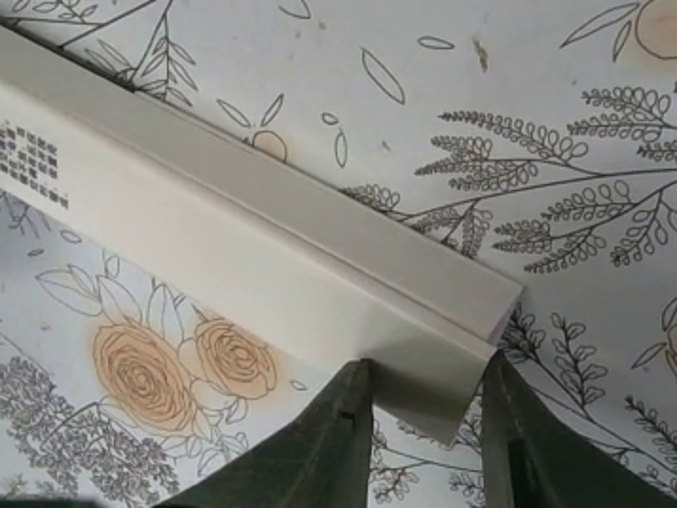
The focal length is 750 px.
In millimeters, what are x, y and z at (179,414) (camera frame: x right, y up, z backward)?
(-48, -49, -232)

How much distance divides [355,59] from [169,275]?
6.2cm

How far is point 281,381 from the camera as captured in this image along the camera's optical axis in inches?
7.98

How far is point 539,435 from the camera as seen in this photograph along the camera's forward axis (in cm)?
9.8

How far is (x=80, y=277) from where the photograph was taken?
0.747 feet

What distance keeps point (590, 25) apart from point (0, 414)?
254 millimetres

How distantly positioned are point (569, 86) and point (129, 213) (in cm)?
9.5

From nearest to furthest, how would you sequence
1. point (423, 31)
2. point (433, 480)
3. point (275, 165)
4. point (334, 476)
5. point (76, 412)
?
point (334, 476), point (423, 31), point (275, 165), point (433, 480), point (76, 412)

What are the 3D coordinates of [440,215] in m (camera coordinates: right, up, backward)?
(0.022, 0.008, -0.156)

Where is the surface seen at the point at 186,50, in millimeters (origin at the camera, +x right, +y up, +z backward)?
(-33, 45, -172)

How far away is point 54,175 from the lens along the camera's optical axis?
174 millimetres

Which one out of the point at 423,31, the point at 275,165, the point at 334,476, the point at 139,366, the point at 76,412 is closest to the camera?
the point at 334,476

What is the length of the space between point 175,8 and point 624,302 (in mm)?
114

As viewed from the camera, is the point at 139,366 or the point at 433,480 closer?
the point at 433,480

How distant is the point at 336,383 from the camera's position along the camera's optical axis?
129 millimetres

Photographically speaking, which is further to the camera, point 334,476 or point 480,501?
point 480,501

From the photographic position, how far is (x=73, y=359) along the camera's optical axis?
24.8cm

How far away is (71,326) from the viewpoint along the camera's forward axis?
0.790 feet

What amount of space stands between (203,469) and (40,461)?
85 mm

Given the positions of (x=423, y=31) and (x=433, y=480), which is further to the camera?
(x=433, y=480)

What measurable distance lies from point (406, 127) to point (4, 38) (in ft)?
0.325

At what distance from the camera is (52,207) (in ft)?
0.591

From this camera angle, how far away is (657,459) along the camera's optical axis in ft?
0.501
